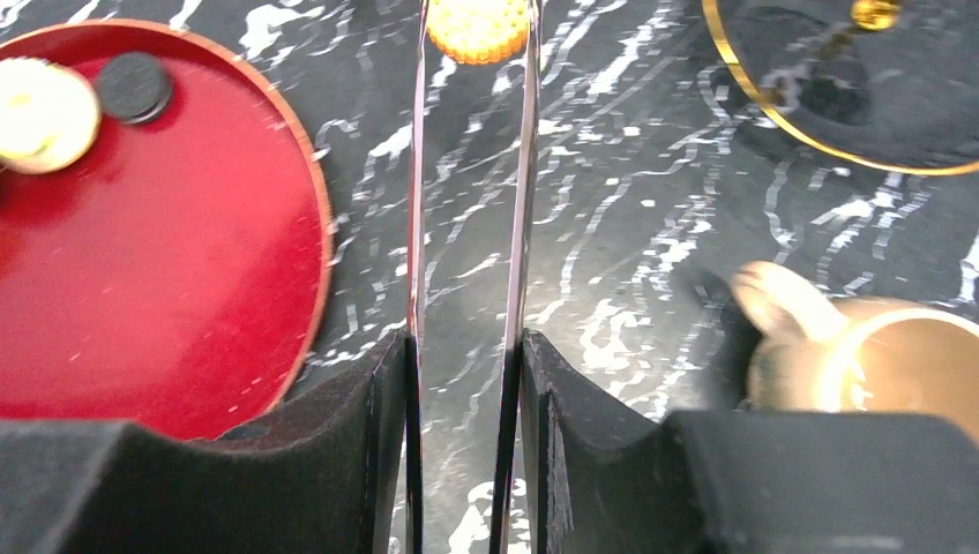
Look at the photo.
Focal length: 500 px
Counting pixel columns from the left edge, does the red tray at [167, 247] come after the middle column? no
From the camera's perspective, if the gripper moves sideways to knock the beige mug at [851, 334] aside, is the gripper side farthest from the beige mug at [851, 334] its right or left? left
